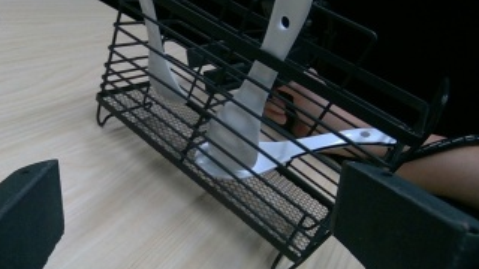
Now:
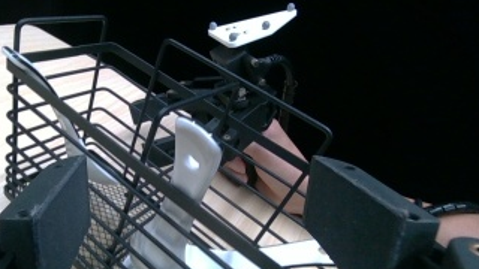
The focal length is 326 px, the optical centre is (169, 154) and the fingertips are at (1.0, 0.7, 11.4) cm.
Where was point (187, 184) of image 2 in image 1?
[276, 47]
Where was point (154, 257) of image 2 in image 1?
[237, 122]
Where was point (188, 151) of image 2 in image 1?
[284, 11]
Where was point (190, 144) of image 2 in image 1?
[287, 4]
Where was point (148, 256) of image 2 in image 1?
[231, 123]
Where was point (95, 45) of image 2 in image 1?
out of view
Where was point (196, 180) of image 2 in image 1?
[286, 41]
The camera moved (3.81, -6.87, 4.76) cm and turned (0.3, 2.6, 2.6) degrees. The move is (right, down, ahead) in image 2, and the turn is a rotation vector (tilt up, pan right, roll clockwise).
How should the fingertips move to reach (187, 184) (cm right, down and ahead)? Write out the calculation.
Same point in image 1: (276, 47)
Lens distortion: small
Without the rotation = (276, 47) rotated by (-0.3, -2.6, -2.6) degrees = (255, 46)
Shift in y = 46 - 184 = -138 px
Pixels from centre = 46 - 154 = -108 px
Depth = (focal length * move down - pixels from centre * move ahead) / shift = (326 * (-6.87) - (-108) * 4.76) / (-138) = (-2239.62 - (-514.08)) / (-138) = -1725.54 / (-138) = 12.5 cm
Right of the camera = (x - centre x) * depth / focal length = (187 - 169) * 12.5 / 326 = 0.7 cm
Down from the camera = (y - centre y) * depth / focal length = (184 - 154) * 12.5 / 326 = 1.2 cm
Offset = (right, down, depth) - fingertips = (0.7, 1.2, 12.5) - (1.0, 0.7, 11.4) = (-0.3, 0.5, 1.1) cm
Would closing now pinch that exact spot? maybe
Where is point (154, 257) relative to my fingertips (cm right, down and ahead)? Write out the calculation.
Same point in image 1: (237, 122)
Lens distortion: small
Without the rotation = (237, 122) rotated by (-0.3, -2.6, -2.6) degrees = (220, 121)
Shift in y = 121 - 257 = -136 px
Pixels from centre = 121 - 154 = -33 px
Depth = (focal length * move down - pixels from centre * move ahead) / shift = (326 * (-6.87) - (-33) * 4.76) / (-136) = (-2239.62 - (-157.08)) / (-136) = -2082.54 / (-136) = 15.3 cm
Right of the camera = (x - centre x) * depth / focal length = (154 - 169) * 15.3 / 326 = -0.7 cm
Down from the camera = (y - centre y) * depth / focal length = (257 - 154) * 15.3 / 326 = 4.8 cm
Offset = (right, down, depth) - fingertips = (-0.7, 4.8, 15.3) - (1.0, 0.7, 11.4) = (-1.7, 4.1, 3.9) cm
Would closing now pinch that exact spot? no
